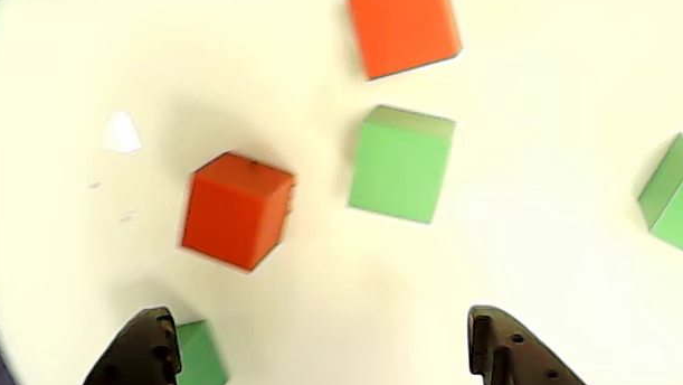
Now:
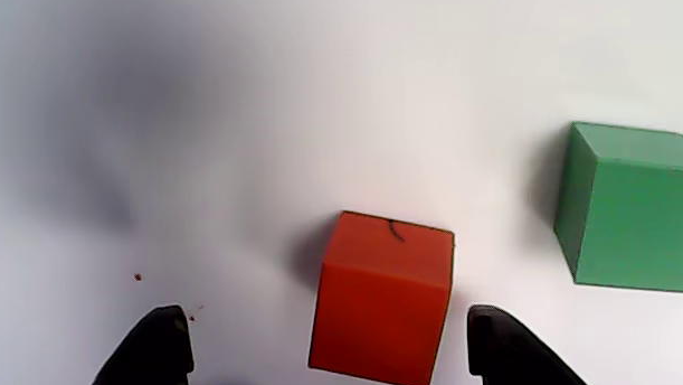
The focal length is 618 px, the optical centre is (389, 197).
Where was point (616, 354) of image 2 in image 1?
[438, 291]
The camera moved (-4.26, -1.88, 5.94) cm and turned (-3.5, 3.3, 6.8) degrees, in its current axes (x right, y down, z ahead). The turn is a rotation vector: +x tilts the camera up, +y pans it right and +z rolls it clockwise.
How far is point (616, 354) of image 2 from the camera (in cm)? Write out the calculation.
In image 1: (438, 291)
Lens distortion: too large to triangulate
Estimated depth ≈ 12.2 cm
